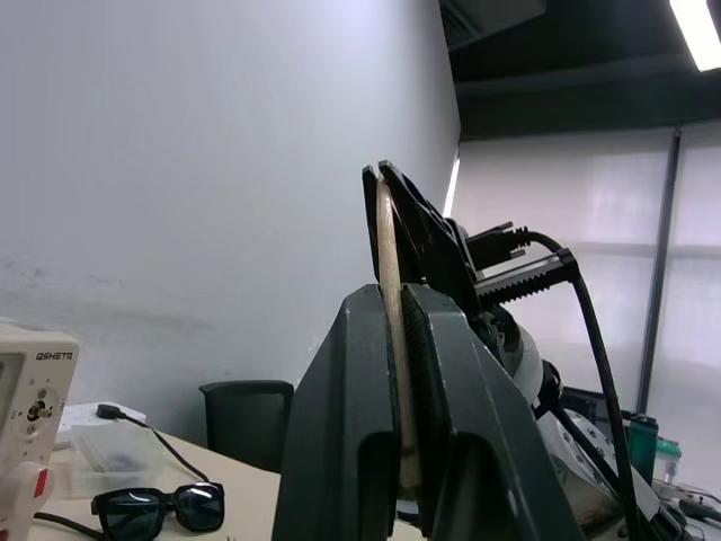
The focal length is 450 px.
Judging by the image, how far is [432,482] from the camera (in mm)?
64

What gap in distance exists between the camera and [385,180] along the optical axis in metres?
0.139

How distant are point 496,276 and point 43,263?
2.576ft

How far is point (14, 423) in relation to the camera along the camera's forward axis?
331 mm

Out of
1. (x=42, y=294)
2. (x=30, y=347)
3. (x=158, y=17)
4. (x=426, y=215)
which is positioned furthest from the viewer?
(x=158, y=17)

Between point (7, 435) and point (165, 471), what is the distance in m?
0.338

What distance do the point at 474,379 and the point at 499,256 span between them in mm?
154

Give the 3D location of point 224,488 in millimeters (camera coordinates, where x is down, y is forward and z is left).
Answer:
(301, 606, 185)

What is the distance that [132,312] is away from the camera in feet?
2.842

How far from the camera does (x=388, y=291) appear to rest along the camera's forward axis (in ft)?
0.308

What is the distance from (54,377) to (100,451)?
0.281 meters

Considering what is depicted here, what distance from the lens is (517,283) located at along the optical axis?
0.183 m

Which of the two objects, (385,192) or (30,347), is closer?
(385,192)

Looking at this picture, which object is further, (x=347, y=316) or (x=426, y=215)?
(x=426, y=215)

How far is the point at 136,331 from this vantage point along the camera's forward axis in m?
0.876

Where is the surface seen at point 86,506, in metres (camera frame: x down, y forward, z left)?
(0.265, 0.489, 0.306)

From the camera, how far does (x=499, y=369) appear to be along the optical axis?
0.068 metres

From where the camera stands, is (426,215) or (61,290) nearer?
(426,215)

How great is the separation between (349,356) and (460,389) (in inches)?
0.66

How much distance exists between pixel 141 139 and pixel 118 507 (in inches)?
26.40

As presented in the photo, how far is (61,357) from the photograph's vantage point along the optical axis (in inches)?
14.27

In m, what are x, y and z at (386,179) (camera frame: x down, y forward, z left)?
(-0.029, 0.140, -0.009)

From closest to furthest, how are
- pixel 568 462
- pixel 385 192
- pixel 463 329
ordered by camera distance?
pixel 463 329 → pixel 385 192 → pixel 568 462
